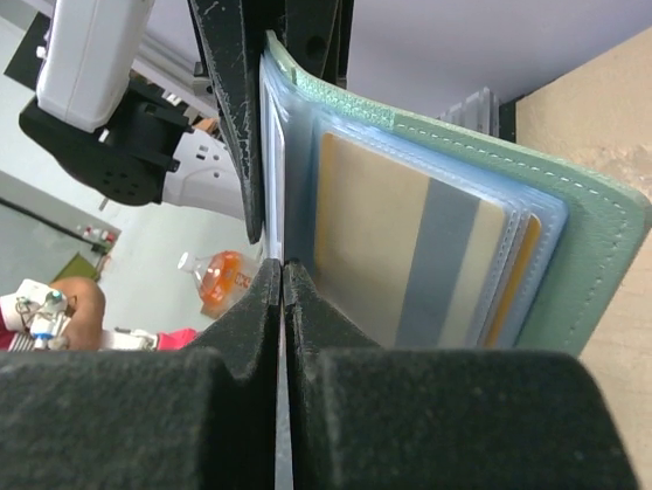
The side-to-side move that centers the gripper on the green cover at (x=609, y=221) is 2.9 inches to the right.
